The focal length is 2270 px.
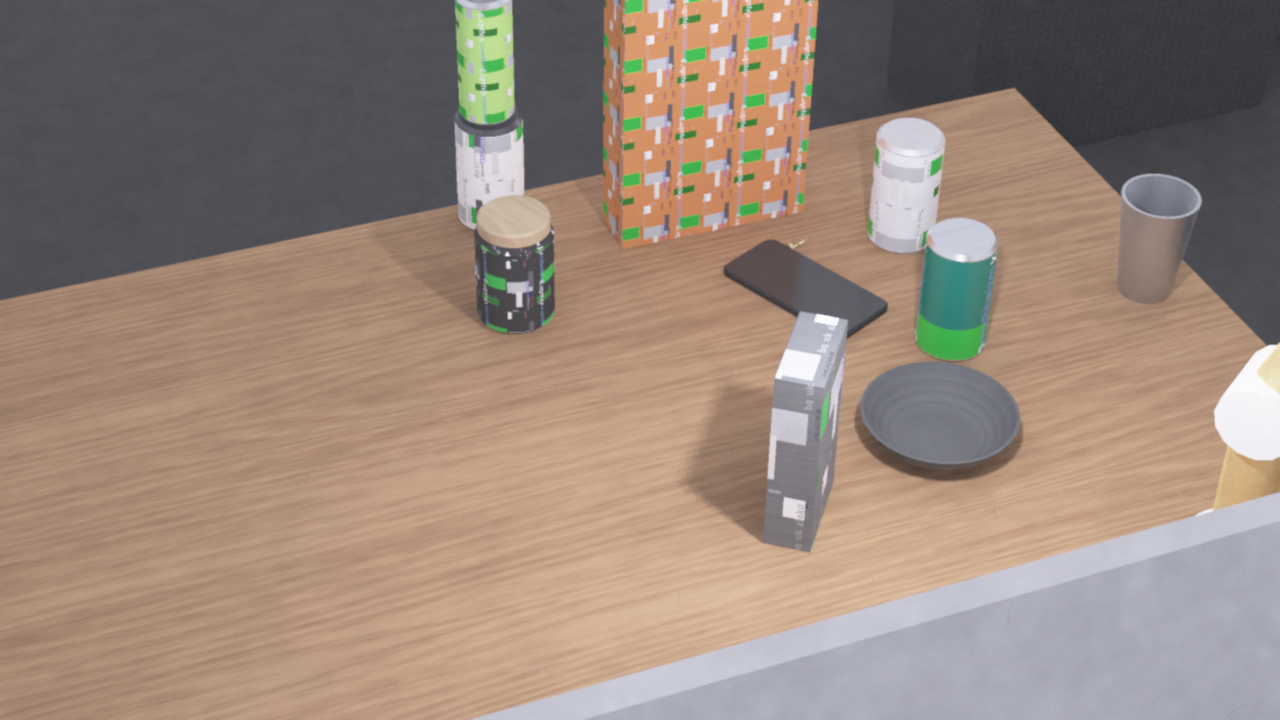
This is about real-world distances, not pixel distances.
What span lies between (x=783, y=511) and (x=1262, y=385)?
39.9cm

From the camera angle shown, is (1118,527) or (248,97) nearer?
(1118,527)

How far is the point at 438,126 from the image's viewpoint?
3.90 meters

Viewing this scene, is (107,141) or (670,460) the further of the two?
(107,141)

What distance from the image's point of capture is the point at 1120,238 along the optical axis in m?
2.16

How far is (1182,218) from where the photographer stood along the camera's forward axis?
2108 mm

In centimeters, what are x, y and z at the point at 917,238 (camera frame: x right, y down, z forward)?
(27.2, -11.9, 222.5)

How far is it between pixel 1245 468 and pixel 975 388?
309 mm

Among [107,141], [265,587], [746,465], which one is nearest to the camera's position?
[265,587]

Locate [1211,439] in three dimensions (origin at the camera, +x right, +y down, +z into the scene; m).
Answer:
(0.511, 0.071, 2.026)

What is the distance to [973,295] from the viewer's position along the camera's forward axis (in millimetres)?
2056

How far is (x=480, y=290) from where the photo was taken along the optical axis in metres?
2.11

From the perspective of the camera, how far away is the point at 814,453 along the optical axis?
183.5cm

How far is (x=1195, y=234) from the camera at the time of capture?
3.68 m

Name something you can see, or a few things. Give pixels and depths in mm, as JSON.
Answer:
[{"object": "can", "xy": [956, 289], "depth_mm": 2050}, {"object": "cup", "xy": [1154, 235], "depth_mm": 2121}]

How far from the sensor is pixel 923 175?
2178 millimetres

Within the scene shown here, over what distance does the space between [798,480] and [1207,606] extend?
621 mm

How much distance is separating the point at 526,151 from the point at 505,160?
1653mm
